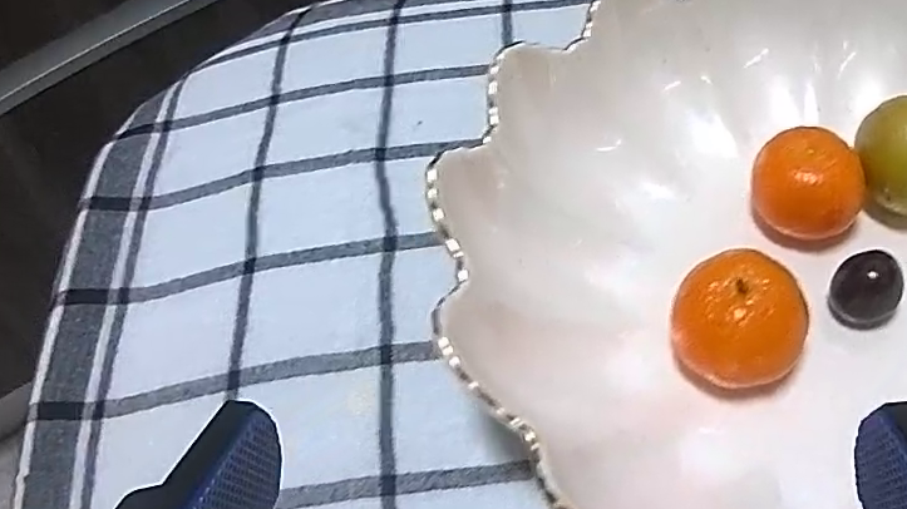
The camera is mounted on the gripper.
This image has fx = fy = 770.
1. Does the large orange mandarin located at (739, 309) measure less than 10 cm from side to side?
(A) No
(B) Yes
B
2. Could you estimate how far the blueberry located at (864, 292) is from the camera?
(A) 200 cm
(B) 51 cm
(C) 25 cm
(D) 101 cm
C
